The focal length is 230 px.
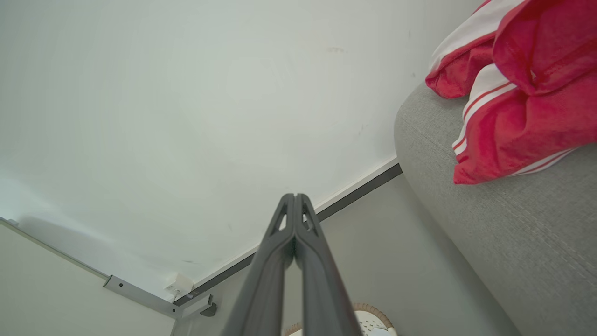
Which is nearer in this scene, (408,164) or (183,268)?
(408,164)

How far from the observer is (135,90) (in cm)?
57.5

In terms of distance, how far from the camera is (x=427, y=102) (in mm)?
328

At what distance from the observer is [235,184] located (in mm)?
744

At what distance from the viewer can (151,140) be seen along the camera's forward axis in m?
0.650

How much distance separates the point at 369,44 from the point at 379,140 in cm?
25.9

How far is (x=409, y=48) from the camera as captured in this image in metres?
0.543

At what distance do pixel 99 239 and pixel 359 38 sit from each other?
113.2 centimetres

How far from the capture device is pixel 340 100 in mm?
608

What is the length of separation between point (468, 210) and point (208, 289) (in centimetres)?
108.5

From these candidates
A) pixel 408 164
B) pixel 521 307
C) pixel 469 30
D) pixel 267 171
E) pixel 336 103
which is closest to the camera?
pixel 521 307

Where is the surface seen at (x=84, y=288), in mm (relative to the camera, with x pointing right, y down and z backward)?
(-698, 331, -708)

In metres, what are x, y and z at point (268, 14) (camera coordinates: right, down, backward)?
(-0.064, -0.387, -0.497)

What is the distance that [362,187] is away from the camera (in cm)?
76.9

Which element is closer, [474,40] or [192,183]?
[474,40]

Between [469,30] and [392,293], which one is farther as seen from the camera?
[392,293]

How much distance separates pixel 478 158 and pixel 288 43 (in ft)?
1.627

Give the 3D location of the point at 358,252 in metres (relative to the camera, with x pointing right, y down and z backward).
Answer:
(0.180, 0.193, -0.665)

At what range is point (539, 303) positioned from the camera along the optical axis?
0.167 meters

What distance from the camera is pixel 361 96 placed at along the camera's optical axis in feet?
1.984

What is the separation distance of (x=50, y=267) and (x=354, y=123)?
40.45 inches

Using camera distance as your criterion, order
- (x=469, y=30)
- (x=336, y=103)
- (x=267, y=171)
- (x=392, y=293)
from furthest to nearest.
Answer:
(x=267, y=171) > (x=336, y=103) > (x=392, y=293) > (x=469, y=30)

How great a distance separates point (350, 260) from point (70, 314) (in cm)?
85.9
